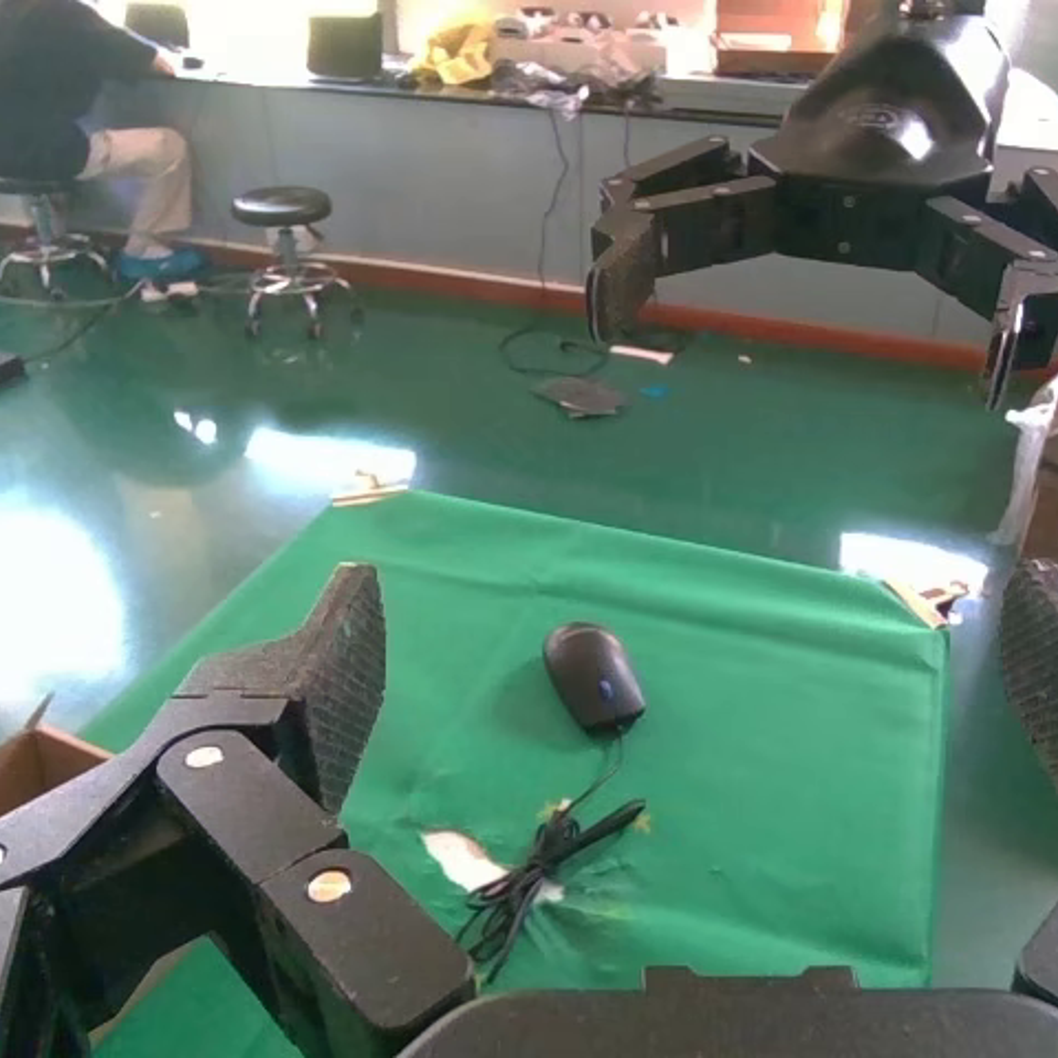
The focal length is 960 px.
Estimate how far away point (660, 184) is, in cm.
34.3
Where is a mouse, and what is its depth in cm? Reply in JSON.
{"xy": [594, 675], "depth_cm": 71.6}
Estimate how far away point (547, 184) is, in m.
3.447
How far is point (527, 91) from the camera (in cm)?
332.5
